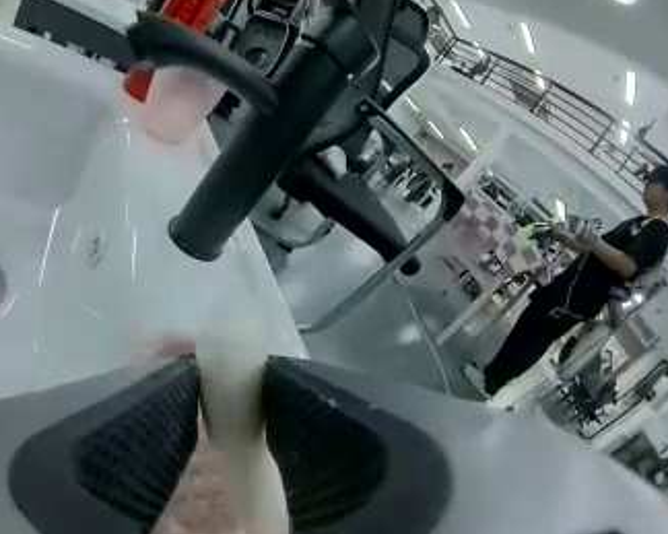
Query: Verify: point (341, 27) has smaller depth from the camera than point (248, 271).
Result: yes
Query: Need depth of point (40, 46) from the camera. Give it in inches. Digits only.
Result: 7.8
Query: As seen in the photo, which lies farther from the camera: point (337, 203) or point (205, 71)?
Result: point (337, 203)
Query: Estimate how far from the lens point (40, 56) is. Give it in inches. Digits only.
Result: 7.4
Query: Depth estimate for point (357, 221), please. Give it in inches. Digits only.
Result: 31.7
